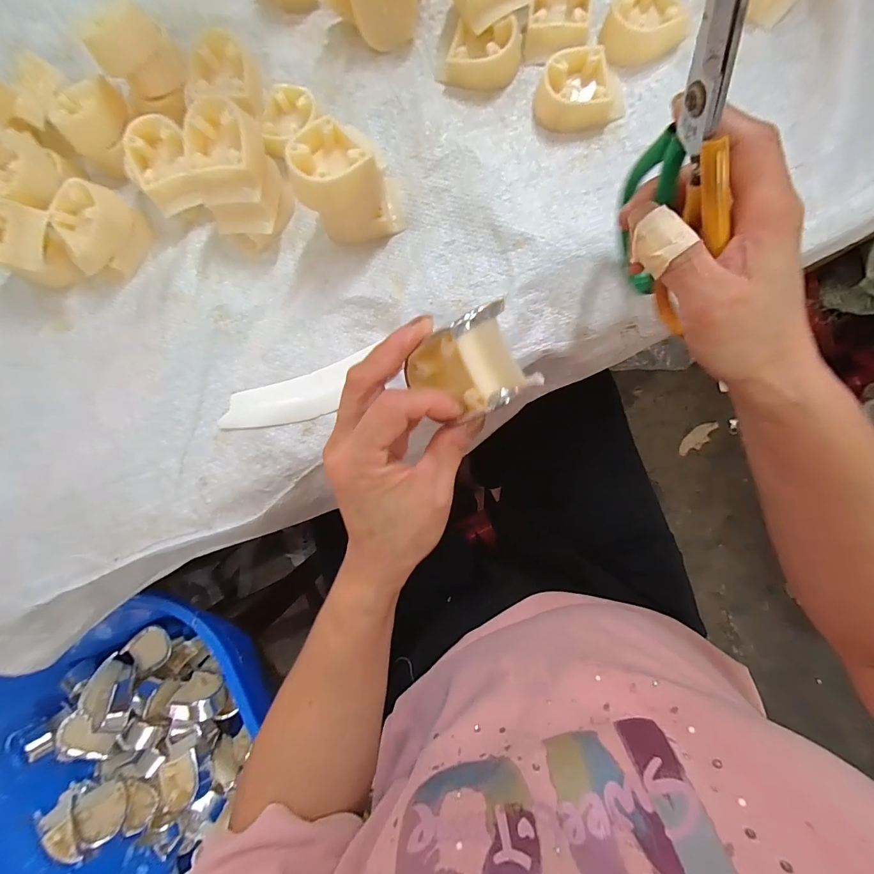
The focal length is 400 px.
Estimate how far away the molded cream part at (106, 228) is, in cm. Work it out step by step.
Edges: (55, 194), (140, 266)
Real size ≈ 8.7 cm
Size in pixels = √((140 − 55)² + (266 − 194)²) = 111 px
Depth = focal length × real size / size in pixels = 400 × 8.7 / 111 = 31.4 cm
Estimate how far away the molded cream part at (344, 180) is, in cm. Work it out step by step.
Edges: (308, 122), (377, 241)
Real size ≈ 9.8 cm
Size in pixels = √((377 − 308)² + (241 − 122)²) = 138 px
Depth = focal length × real size / size in pixels = 400 × 9.8 / 138 = 28.4 cm
